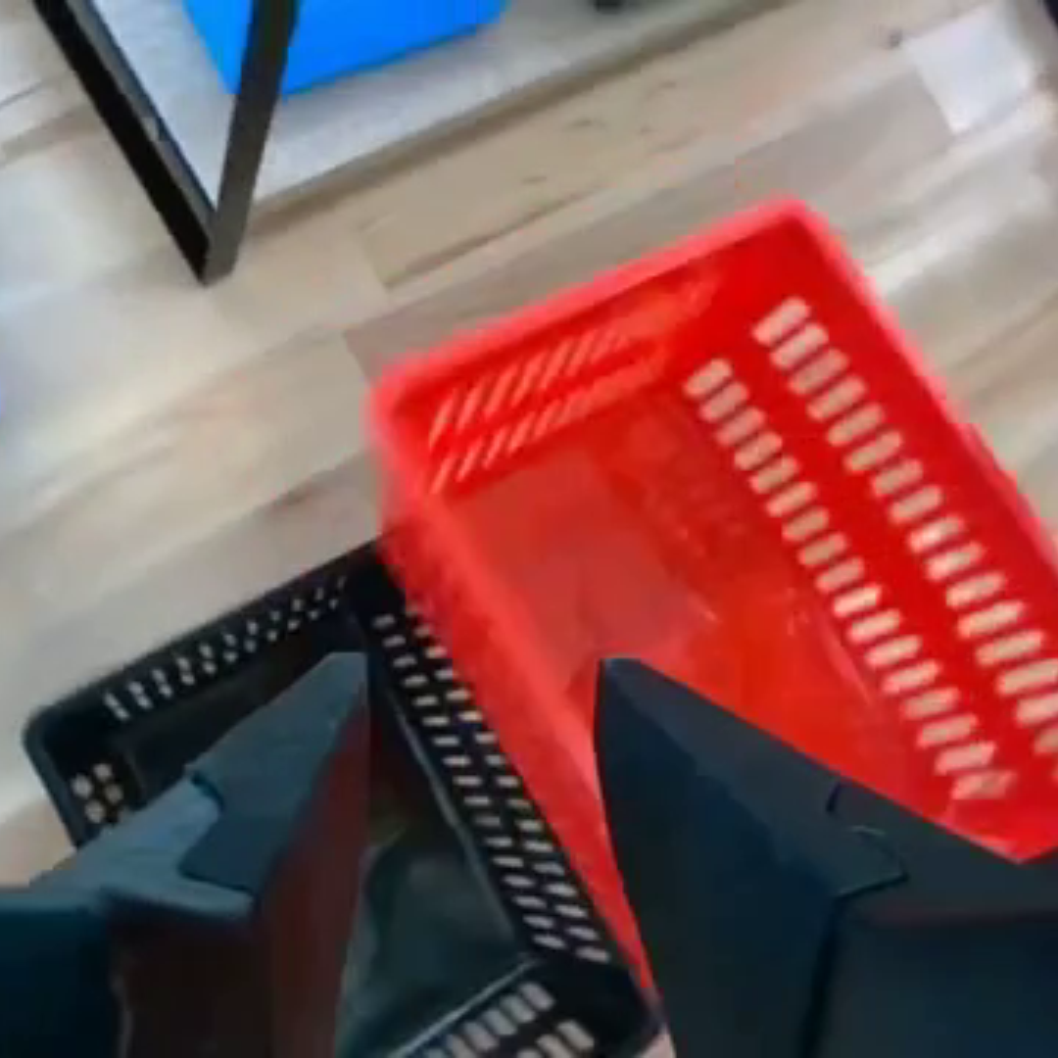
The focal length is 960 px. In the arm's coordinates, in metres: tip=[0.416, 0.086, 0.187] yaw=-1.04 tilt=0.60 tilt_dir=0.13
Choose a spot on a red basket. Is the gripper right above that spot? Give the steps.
Red basket: pixel (703, 498)
Spot straight below the gripper: (281, 719)
Gap right in the image ≈ 0.143 m
Gap up in the image ≈ 0.076 m
Image right, in the arm's axes = (cos(yaw), sin(yaw)) = (cos(-1.04), sin(-1.04)) = (0.506, -0.862)
Image up, in the arm's axes = (-sin(yaw), cos(yaw)) = (0.862, 0.506)
Move = gap right × image right + gap up × image up = 0.143 × (0.506, -0.862) + 0.076 × (0.862, 0.506) = (0.138, -0.085) m
New position = tip + move = (0.416, 0.086) + (0.138, -0.085) = (0.554, 0.001) m
Length of the move = √(0.138² + (-0.085)²) = 0.162 m
Lined up (within 0.02 m)? 0.162 ≥ 0.02, so no
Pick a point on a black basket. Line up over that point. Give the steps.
Black basket: pixel (545, 1000)
Spot straight below the gripper: (281, 719)
Gap right in the image ≈ 0.079 m
Gap up in the image ≈ -0.083 m
Image right, in the arm's axes = (cos(yaw), sin(yaw)) = (cos(-1.04), sin(-1.04)) = (0.506, -0.862)
Image up, in the arm's axes = (-sin(yaw), cos(yaw)) = (0.862, 0.506)
Move = gap right × image right + gap up × image up = 0.079 × (0.506, -0.862) + (-0.083) × (0.862, 0.506) = (-0.032, -0.110) m
New position = tip + move = (0.416, 0.086) + (-0.032, -0.110) = (0.384, -0.024) m
Length of the move = √((-0.032)² + (-0.110)²) = 0.115 m
Lined up already (within 0.02 m)? 0.115 ≥ 0.02, so no
